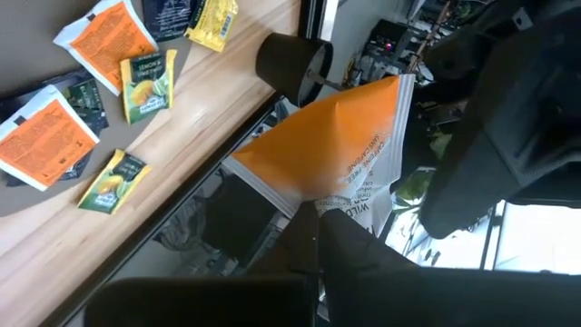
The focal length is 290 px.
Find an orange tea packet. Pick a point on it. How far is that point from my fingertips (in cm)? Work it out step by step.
Where the fingertips would meet: at (316, 215), depth: about 10.9 cm
Orange tea packet: at (307, 163), depth: about 9.7 cm
Forward = object depth - fingertip depth = 9.7 - 10.9 = -1.2 cm
Right of the fingertips: about -0.4 cm
Down from the fingertips: about -1.9 cm
Distance = sqrt(forward^2 + right^2 + down^2) = sqrt((-1.2)^2 + (-0.4)^2 + (-1.9)^2) = 2.3 cm
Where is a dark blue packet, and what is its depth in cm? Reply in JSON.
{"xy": [166, 13], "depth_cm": 28.9}
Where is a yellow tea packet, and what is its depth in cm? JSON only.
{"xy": [146, 69], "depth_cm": 29.6}
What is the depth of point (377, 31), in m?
4.820
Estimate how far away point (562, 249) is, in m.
2.873
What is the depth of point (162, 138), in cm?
38.6
